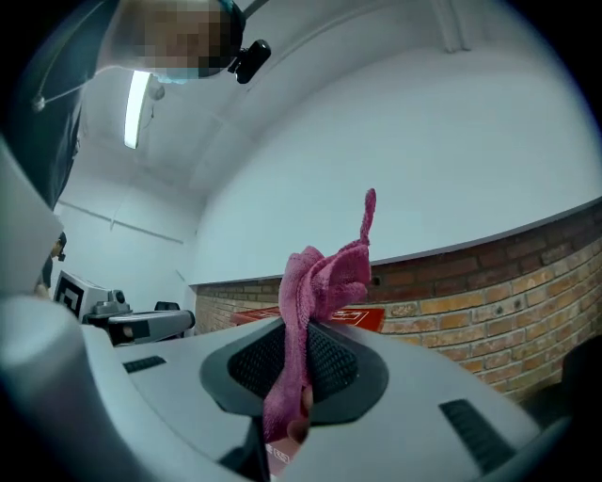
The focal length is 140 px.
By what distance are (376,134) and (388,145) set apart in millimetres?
99

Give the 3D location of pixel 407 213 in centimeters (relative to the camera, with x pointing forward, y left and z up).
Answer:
(36.2, -32.7, 9.6)

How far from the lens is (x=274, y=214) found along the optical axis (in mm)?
776

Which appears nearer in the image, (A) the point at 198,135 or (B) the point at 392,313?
(B) the point at 392,313

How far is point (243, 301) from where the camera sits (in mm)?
1006

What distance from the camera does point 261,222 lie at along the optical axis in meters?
0.830

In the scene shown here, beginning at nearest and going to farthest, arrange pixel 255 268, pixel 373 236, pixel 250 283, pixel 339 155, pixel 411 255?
pixel 411 255 < pixel 373 236 < pixel 339 155 < pixel 255 268 < pixel 250 283

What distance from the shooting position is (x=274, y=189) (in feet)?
2.756

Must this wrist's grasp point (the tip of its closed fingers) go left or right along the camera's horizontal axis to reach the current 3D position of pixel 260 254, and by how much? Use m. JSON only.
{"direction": "left", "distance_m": 0.208}

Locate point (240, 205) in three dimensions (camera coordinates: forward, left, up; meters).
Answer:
(1.104, 0.485, 0.325)

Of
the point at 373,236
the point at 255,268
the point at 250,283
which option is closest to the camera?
the point at 373,236

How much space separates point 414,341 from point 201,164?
8.366 ft

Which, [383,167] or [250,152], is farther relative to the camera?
[250,152]

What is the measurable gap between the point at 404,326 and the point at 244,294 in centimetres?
101.9

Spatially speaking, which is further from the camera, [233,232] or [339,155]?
[233,232]

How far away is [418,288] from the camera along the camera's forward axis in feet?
1.303

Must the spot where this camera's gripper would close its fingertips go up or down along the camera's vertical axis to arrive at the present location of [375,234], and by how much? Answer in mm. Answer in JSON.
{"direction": "up", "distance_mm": 85}

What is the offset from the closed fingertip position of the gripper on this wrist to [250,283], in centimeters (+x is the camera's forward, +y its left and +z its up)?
(88.7, 34.8, -23.2)

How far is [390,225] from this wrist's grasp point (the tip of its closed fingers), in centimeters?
42.0

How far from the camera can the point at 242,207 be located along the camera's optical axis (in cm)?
106.8

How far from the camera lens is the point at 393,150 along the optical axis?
41.7 cm

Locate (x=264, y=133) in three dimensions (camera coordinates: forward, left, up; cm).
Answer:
(127.4, 36.7, 120.0)

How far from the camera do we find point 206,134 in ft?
3.962

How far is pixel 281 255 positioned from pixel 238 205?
0.740 metres

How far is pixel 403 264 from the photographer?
0.448 metres

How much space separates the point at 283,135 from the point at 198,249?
169.1 cm

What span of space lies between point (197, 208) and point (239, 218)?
62.84 inches
